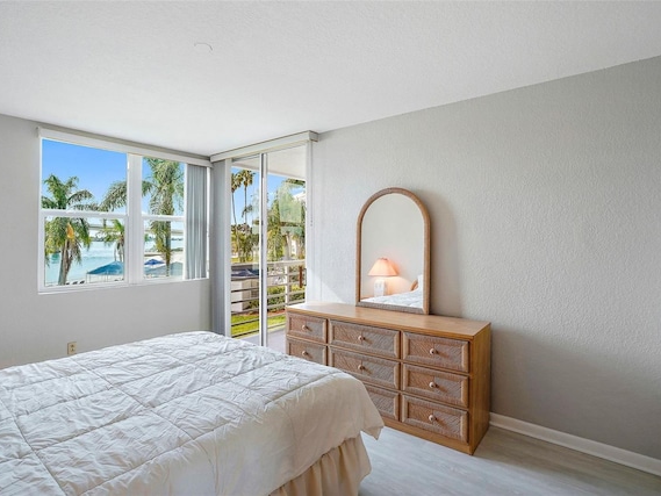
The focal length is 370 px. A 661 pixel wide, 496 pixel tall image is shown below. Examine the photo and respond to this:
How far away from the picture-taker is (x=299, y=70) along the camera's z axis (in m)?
2.36

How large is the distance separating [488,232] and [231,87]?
83.4 inches

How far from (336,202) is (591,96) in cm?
212

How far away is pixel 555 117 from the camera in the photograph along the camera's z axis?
8.10ft

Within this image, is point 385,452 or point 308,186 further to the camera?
point 308,186

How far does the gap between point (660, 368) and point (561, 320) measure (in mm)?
541

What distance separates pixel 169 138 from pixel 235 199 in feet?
3.35

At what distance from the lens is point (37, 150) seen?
3398 millimetres

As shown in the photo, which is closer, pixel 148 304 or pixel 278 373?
pixel 278 373

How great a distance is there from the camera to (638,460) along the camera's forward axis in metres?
2.16

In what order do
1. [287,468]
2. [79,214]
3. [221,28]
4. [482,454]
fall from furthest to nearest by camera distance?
[79,214]
[482,454]
[221,28]
[287,468]

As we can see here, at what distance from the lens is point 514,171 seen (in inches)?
104

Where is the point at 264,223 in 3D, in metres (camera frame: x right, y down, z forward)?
(-0.76, -0.28, 4.29)

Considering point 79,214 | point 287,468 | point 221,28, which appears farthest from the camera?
point 79,214

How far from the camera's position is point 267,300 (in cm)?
436

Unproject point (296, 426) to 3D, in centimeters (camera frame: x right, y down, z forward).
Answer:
(-14, 76, 160)

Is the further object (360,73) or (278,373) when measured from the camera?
(360,73)

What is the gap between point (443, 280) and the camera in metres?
2.96

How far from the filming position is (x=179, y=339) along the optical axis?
2540 millimetres

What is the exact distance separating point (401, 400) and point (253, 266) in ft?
8.26

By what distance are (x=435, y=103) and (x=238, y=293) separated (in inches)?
126

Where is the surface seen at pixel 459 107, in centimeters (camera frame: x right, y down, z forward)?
(100, -109, 287)

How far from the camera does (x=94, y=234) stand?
3.84 metres
